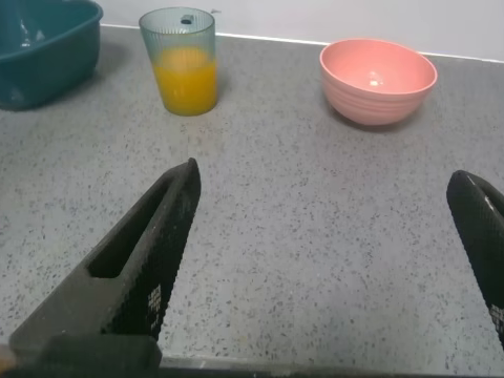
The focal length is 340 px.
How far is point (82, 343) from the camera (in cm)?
6.2
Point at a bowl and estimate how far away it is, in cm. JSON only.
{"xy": [379, 77], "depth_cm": 50.9}
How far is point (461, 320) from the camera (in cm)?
28.6
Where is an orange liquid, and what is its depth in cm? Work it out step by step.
Position in the image: (184, 68)
Endpoints: (156, 81), (215, 81)
Size in the image = 215 − 156 = 59 px
Physical size ≈ 7.4 cm
Depth = focal length × physical size ÷ size in the image = 340 × 7.4 ÷ 59 = 42.6 cm
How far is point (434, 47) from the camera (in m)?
0.618
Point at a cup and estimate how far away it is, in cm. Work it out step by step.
Position in the image: (193, 35)
Endpoints: (151, 62), (215, 60)
Size in the image = √((215 − 151)² + (62 − 60)²) = 64 px
Physical size ≈ 7.7 cm
Depth = focal length × physical size ÷ size in the image = 340 × 7.7 ÷ 64 = 40.9 cm
